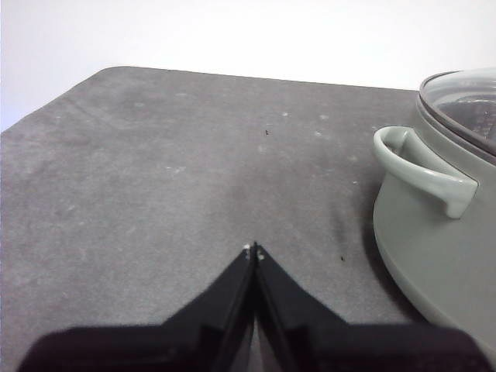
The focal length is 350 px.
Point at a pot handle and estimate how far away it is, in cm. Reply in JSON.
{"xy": [445, 182], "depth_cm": 19.1}
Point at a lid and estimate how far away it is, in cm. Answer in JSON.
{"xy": [470, 119], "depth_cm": 30.4}
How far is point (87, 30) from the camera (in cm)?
71.1
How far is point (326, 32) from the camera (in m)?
0.690
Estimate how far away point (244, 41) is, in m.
0.707
